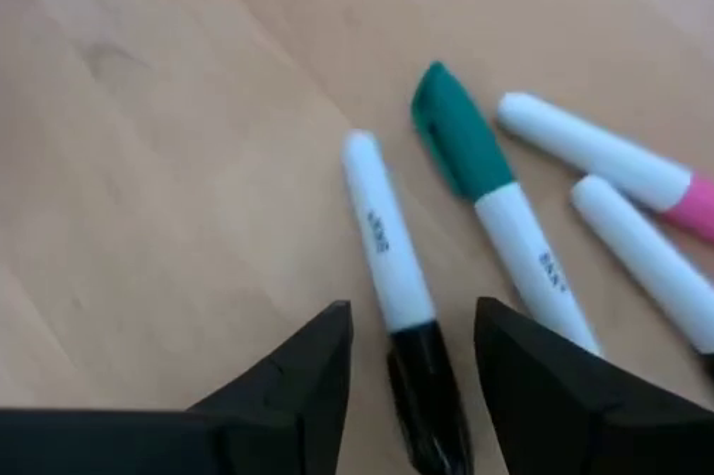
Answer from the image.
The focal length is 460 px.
Would sliding the pink-capped marker @ (x=645, y=180) leftward in the image start closing the horizontal gap to the green-capped marker @ (x=496, y=194)?
=> yes
Pulling a string tight with the black-capped marker @ (x=396, y=300) as the anchor and the pink-capped marker @ (x=645, y=180) as the far end, which way does it stretch in the image, right or left?
=> right
Which vertical line of a 3x3 composition grid lies farther from the green-capped marker @ (x=496, y=194): right or left?
=> left
